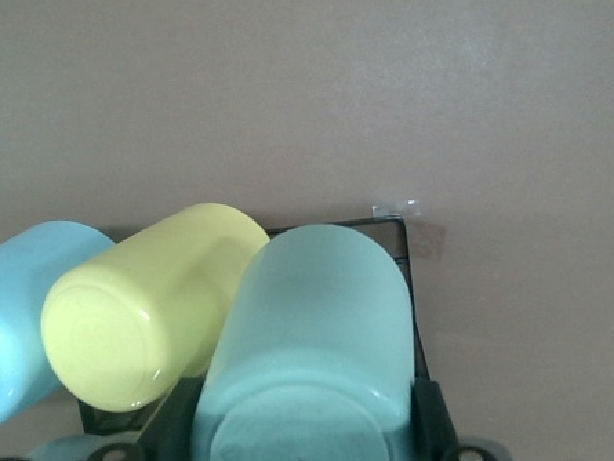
Q: Is the point at (x=471, y=60) nearer than 18 cm to the camera or not?
A: Nope.
Q: How far is the point at (x=182, y=29) to the point at (x=573, y=124) in centimetres?
A: About 25.2 cm.
Q: depth of the mint green tumbler located at (x=304, y=389)
In centimetres, please.
A: About 12.7 cm.
Q: what is distance between the mint green tumbler located at (x=304, y=389) and the point at (x=482, y=431)
In centimetres, please.
A: About 28.0 cm.
Q: What's the depth of the point at (x=482, y=431) in this frame in centimetres?
A: About 36.0 cm.
Q: What distance separates the point at (x=330, y=188) from the point at (x=471, y=60) in centimetres?
A: About 11.9 cm.
Q: Could you tell me how far apart the point at (x=319, y=62) and the point at (x=519, y=206) really are in centimetres?
A: About 15.6 cm.
Q: What depth would a depth sensor at the camera report for the point at (x=319, y=62) in centimetres?
A: About 33.1 cm.
